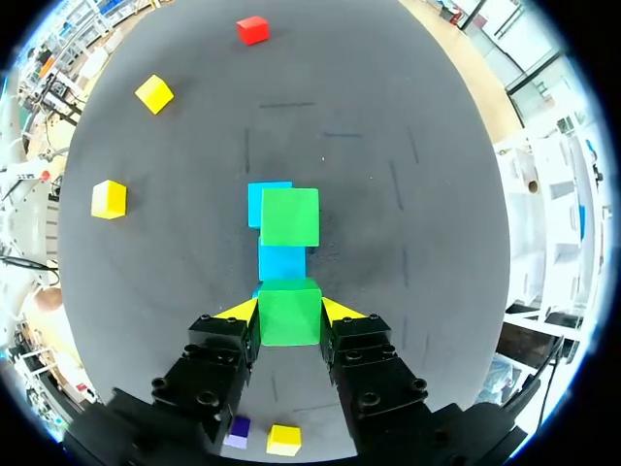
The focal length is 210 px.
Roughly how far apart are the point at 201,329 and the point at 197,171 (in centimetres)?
13.9

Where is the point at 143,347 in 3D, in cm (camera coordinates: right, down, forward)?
(-16.6, 12.9, 14.4)

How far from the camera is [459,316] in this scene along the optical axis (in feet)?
0.517

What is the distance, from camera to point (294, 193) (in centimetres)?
10.3

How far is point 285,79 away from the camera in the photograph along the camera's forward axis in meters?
0.171

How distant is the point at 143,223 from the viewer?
0.155 m

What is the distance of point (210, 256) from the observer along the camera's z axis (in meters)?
0.155

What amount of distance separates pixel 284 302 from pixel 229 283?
0.080 metres

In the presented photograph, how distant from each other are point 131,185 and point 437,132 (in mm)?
333

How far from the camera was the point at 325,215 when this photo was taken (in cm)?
16.1

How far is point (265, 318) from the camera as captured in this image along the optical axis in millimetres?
91

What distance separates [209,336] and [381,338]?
0.067m

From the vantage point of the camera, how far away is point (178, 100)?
165 millimetres

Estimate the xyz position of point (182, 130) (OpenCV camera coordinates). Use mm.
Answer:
(-113, -94, 163)

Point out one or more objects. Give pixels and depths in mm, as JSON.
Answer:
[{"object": "held green cube", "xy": [288, 319], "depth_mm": 91}]
